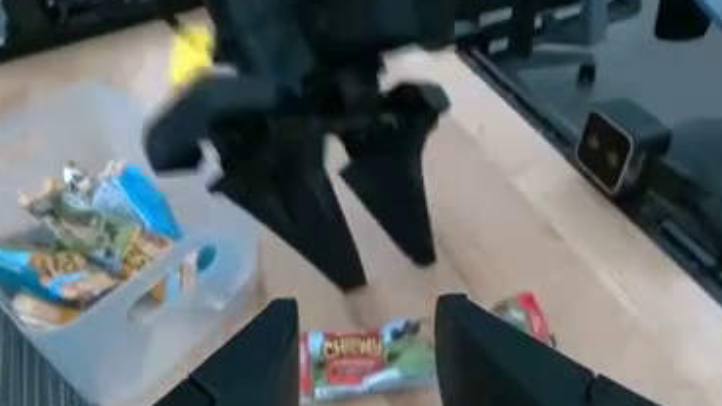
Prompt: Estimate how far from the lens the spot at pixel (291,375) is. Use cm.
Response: 8.5 cm.

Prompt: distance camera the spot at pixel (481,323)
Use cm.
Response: 9.4 cm.

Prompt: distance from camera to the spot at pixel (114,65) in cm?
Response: 59.9 cm.

